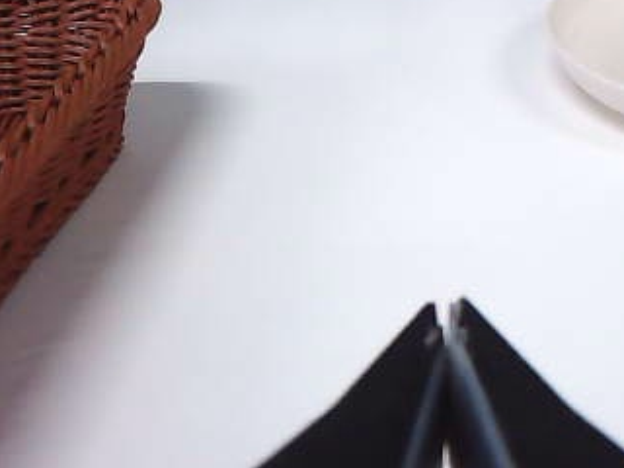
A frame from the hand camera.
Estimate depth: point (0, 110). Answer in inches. Around 17.2 inches.
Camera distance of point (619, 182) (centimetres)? Around 33.9 centimetres.
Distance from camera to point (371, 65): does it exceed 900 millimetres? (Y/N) N.
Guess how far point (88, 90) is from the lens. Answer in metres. Around 0.340 metres.
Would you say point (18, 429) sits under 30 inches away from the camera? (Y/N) Y.
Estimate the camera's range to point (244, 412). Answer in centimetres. Around 27.8 centimetres.
